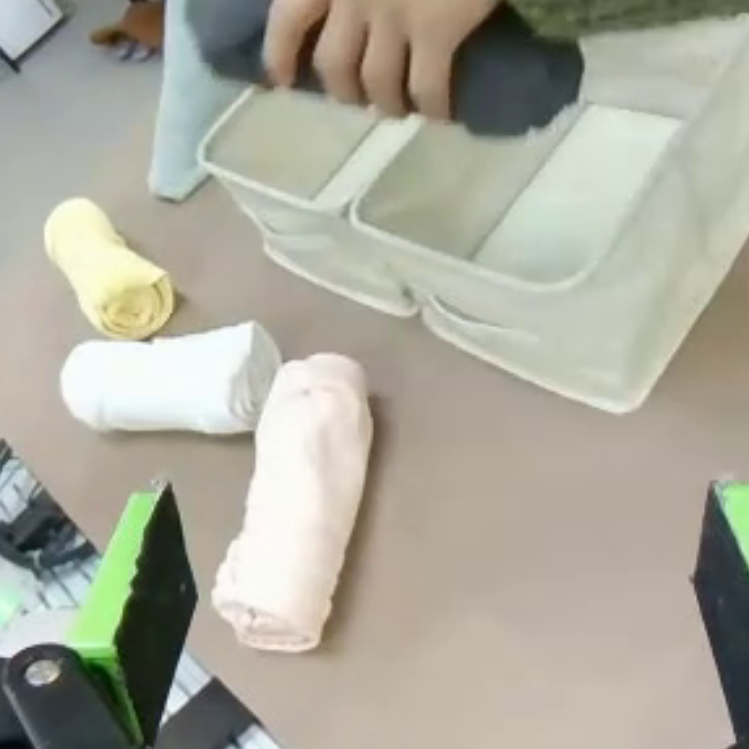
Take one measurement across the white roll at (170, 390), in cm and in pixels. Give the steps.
Real size ~ 7.7 cm
Opposite edges: (170, 340), (170, 429)
Apparent size = 429 - 340 = 89 px
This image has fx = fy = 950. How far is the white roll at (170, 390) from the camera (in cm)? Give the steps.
Distance = focal length * real size / apparent size = 950 * 7.7 / 89 = 82.2 cm
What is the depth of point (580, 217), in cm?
78.9
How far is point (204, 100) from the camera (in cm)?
104.6
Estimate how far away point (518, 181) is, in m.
0.83
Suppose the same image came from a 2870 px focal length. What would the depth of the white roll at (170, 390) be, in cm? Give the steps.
Distance = focal length * real size / apparent size = 2870 * 7.7 / 89 = 248.3 cm
